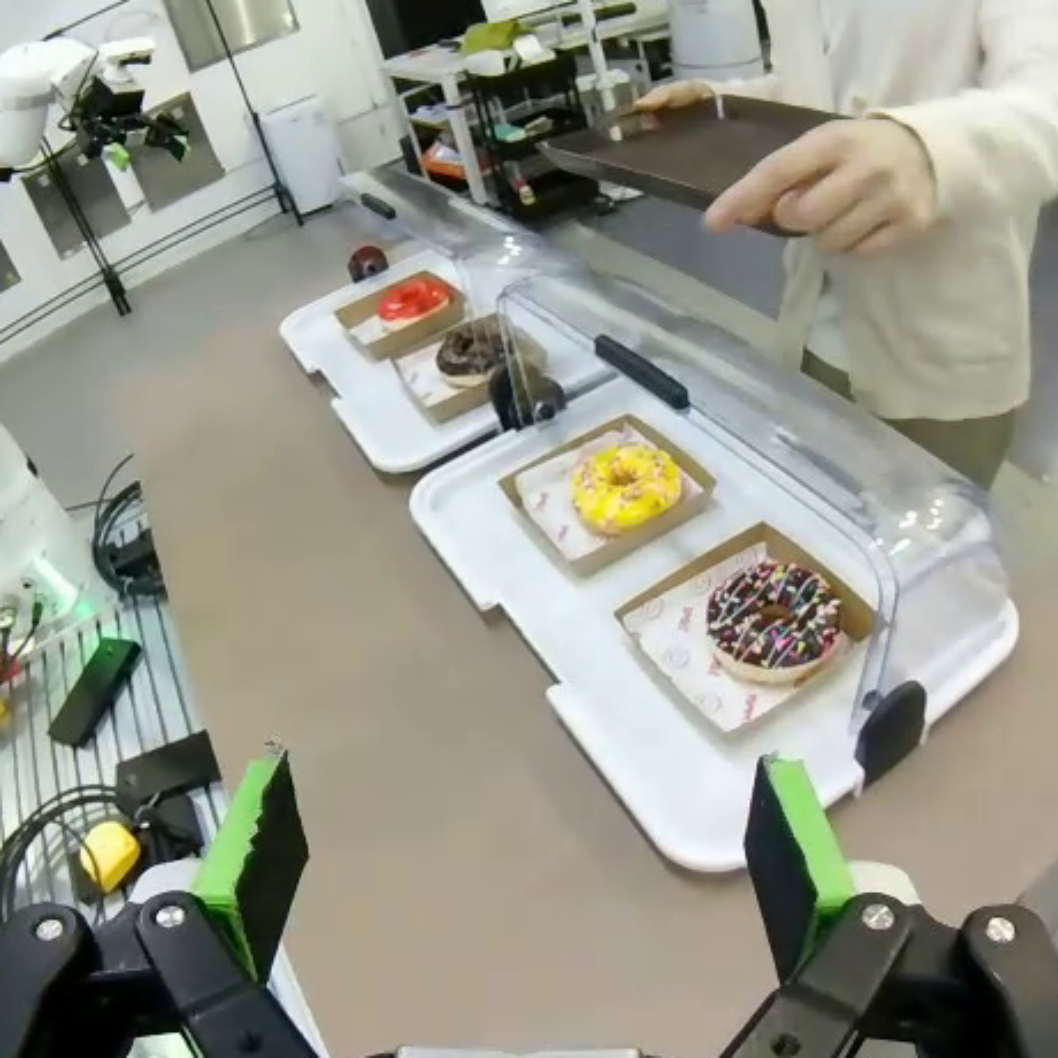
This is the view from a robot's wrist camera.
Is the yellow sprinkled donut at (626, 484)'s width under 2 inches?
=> no
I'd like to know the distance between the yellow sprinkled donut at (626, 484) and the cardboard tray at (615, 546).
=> 2.9 inches
